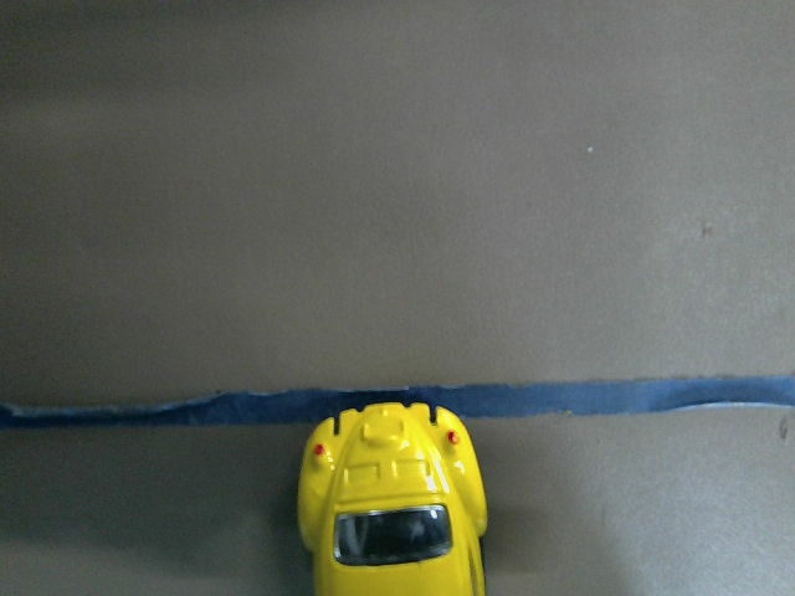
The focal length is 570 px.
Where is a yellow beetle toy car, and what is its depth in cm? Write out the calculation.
Position in the image: (393, 515)
Endpoints: (298, 499), (485, 499)
Span in pixels = 485 - 298 = 187 px
True span: about 4.5 cm
Depth = focal length * true span / span in pixels = 570 * 4.5 / 187 = 13.7 cm
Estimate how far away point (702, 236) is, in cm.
14.9
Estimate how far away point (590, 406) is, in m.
0.16
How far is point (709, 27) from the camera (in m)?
0.14
